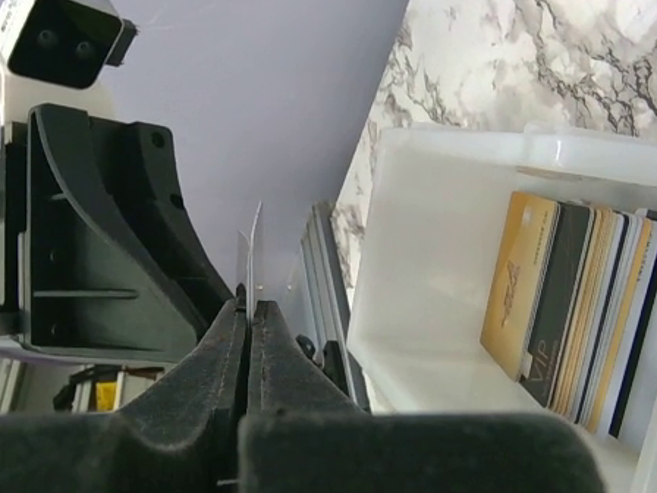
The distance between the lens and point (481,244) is 31.3 cm.
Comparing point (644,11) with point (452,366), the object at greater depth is point (452,366).
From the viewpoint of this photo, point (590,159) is 16.3 cm away.
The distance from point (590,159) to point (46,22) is 21.1 cm.
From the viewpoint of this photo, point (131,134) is 25.2 cm away.
